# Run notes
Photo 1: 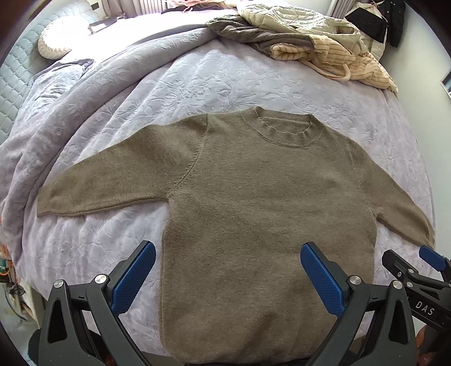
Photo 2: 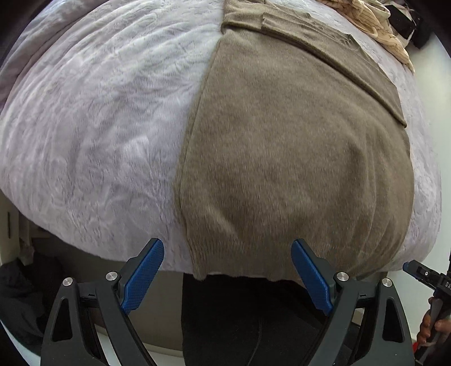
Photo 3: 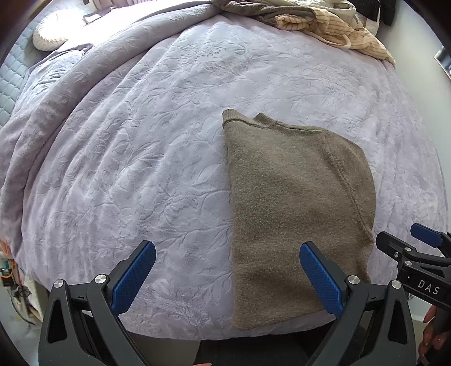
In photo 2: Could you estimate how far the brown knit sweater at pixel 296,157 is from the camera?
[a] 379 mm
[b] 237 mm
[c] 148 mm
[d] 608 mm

[c] 148 mm

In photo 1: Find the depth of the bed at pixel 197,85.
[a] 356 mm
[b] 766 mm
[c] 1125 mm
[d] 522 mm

[a] 356 mm

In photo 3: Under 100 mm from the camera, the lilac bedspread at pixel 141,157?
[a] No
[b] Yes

[a] No

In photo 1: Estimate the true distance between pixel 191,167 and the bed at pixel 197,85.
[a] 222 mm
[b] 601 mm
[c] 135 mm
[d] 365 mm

[a] 222 mm

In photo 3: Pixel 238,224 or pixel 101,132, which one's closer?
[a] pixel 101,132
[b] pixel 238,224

[b] pixel 238,224

